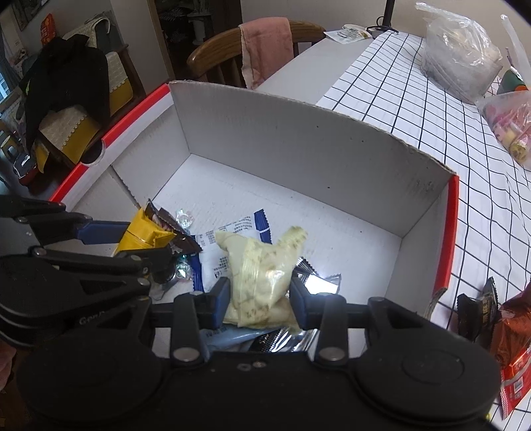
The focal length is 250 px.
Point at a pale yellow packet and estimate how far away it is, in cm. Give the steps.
Position in the image: (259, 272)
Opposite edges: (253, 328), (260, 241)
Size in pixels = √((260 − 253)² + (328 − 241)²) = 87 px
Real size ≈ 5.1 cm
Distance = focal length × real size ÷ size in pixels = 250 × 5.1 ÷ 87 = 14.7 cm
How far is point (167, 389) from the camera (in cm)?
4.3
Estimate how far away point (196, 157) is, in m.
0.296
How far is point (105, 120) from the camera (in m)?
1.253
